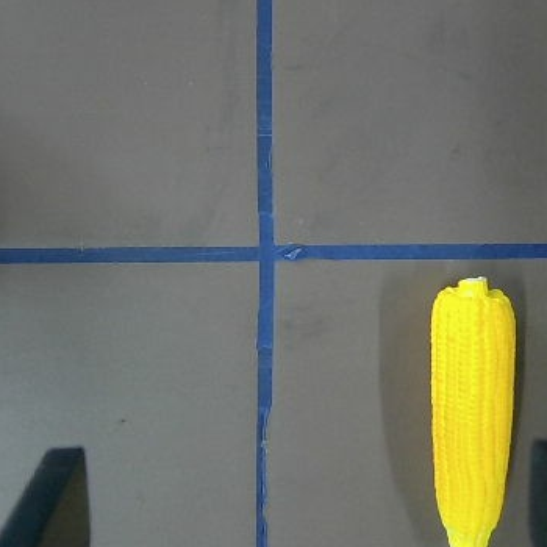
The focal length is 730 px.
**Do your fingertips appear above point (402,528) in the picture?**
Yes.

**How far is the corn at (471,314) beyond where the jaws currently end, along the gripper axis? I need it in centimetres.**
Around 27.2 centimeters.

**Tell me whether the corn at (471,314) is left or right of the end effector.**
Right.

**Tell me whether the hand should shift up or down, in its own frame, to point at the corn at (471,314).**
Down.

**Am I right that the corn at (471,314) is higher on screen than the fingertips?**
Yes.

